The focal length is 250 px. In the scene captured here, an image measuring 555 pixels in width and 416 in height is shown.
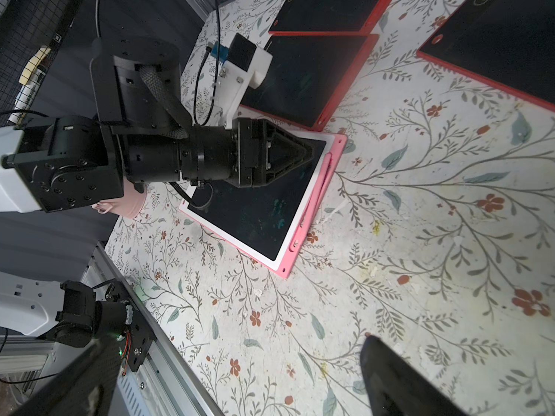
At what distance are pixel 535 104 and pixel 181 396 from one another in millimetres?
501

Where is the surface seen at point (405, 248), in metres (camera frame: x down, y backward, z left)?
(0.037, -0.266, -0.122)

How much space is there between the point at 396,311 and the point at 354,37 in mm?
339

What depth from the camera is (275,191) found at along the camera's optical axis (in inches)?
14.49

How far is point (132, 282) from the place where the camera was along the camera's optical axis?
1.643 feet

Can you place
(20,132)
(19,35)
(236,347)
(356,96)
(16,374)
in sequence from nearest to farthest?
1. (20,132)
2. (236,347)
3. (356,96)
4. (19,35)
5. (16,374)

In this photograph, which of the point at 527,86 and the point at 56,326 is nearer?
the point at 527,86

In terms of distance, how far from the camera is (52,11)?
1.316 ft

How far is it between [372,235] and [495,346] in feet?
0.384

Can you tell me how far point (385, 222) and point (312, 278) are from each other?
0.323ft

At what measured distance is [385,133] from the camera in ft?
1.029

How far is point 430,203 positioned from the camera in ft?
0.878

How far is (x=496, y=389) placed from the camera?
208 millimetres

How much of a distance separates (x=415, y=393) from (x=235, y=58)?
270 millimetres

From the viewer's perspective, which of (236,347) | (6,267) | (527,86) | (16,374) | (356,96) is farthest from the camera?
(16,374)

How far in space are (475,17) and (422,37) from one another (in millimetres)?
46

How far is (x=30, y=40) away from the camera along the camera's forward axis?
414mm

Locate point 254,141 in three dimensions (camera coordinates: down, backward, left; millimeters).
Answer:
(-59, -239, 24)

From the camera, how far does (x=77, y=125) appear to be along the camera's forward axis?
0.682 feet

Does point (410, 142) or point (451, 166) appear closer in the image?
point (451, 166)

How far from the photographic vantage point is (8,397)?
0.536 m

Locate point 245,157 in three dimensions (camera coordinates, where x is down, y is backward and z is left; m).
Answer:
(-0.045, -0.240, 0.032)

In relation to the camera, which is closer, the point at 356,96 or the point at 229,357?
the point at 229,357
